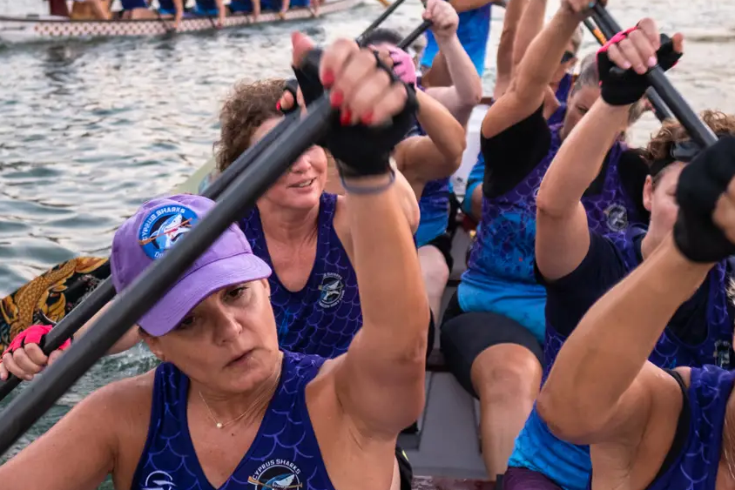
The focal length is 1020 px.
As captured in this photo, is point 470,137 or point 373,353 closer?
point 373,353

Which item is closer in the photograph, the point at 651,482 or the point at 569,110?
the point at 651,482

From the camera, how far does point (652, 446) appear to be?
6.76ft

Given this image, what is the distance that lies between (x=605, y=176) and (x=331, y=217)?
4.35 ft

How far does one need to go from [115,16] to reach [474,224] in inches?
552

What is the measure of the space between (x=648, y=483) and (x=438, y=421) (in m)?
2.46

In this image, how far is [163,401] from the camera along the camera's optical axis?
216cm

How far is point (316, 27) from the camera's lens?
21698 mm

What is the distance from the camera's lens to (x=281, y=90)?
3.63 m

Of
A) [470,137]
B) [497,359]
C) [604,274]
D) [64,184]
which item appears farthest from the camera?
[64,184]

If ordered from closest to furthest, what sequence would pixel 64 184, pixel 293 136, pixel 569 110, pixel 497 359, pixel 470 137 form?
pixel 293 136, pixel 497 359, pixel 569 110, pixel 470 137, pixel 64 184

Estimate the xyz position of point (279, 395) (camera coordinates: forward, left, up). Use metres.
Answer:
(2.14, 0.19, -0.32)

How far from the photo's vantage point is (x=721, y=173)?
1.71 metres

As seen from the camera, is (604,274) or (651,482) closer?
(651,482)

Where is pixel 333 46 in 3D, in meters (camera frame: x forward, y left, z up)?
(1.86, 0.07, 0.36)

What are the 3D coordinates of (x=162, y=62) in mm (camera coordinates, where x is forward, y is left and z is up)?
(16706, 3409, 3040)

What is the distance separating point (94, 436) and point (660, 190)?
73.7 inches

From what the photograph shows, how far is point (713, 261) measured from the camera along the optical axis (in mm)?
1774

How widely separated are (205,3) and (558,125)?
15.6 m

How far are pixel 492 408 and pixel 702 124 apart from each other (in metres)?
1.61

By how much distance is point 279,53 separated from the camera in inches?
704

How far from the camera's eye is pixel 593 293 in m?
3.30

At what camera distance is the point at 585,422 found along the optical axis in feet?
6.34
